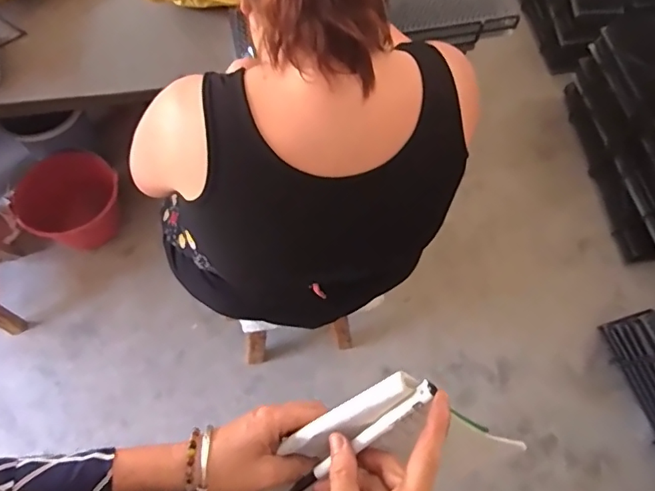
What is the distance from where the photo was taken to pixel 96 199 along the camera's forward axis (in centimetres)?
139.2

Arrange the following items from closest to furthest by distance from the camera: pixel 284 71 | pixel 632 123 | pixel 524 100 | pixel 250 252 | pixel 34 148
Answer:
1. pixel 284 71
2. pixel 250 252
3. pixel 632 123
4. pixel 34 148
5. pixel 524 100

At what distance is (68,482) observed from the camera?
36.4cm

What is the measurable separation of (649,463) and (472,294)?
0.615 m

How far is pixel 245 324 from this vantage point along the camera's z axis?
3.858ft

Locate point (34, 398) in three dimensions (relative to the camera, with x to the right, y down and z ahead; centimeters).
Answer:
(-81.5, 42.5, 139.0)

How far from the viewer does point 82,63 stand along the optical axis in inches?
44.28

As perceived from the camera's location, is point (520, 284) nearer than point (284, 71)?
No

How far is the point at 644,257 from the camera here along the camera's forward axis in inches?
63.39

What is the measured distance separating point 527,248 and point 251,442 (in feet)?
4.752

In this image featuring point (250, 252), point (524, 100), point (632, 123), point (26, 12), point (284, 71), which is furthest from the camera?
point (524, 100)

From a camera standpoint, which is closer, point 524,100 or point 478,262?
point 478,262

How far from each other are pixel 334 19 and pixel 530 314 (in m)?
1.285

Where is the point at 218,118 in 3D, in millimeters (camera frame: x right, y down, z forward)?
(-137, -159, 631)

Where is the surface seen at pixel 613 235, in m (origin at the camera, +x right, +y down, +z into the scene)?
(0.916, -0.033, 1.690)

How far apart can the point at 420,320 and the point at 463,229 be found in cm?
35.4

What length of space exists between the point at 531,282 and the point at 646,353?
42.1 cm

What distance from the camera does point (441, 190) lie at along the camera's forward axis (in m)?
0.809

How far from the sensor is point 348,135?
614mm

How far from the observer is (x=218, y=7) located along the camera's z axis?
119.3 cm

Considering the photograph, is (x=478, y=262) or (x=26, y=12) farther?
(x=478, y=262)

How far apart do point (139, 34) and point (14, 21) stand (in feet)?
1.105

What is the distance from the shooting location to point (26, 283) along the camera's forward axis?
4.943ft
